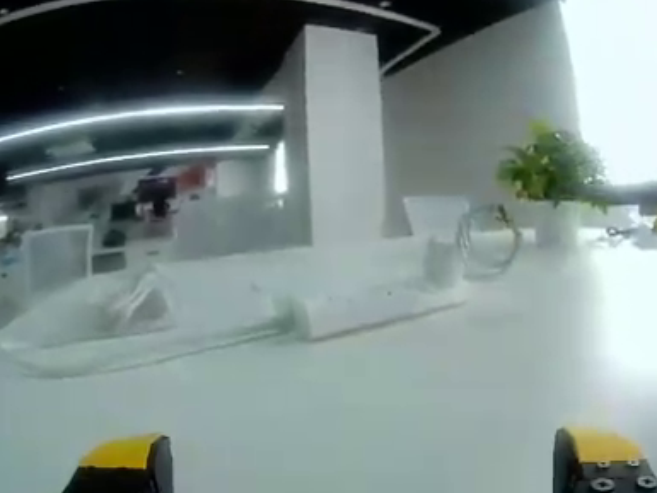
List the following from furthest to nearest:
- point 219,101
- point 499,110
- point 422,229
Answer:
point 219,101 → point 499,110 → point 422,229

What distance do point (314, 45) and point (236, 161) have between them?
6.644 ft

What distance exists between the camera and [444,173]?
3.145 m

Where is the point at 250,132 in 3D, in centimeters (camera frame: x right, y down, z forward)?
(-104.4, -151.2, 453.9)

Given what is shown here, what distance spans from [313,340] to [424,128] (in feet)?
11.080

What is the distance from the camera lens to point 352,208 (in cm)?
333.7

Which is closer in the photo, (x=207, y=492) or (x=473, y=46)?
(x=207, y=492)

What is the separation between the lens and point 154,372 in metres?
0.258

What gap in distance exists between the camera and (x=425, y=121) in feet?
10.782

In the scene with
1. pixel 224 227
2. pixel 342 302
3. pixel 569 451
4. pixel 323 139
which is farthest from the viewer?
pixel 323 139

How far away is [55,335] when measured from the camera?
0.345m

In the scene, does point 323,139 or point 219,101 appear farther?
point 219,101

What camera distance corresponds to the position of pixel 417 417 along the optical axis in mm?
184

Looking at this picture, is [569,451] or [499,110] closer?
[569,451]

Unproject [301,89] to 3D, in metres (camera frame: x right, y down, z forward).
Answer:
(-0.267, -1.456, 3.129)

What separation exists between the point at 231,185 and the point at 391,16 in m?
2.867

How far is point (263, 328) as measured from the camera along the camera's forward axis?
35.3 centimetres

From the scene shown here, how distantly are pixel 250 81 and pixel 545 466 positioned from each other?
449.6 cm

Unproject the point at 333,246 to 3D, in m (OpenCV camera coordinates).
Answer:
(0.014, 0.000, 1.024)

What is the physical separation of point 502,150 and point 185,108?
11.899 feet

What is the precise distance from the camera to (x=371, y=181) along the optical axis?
11.102 feet

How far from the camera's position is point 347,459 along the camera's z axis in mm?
152

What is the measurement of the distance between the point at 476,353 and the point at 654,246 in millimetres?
960
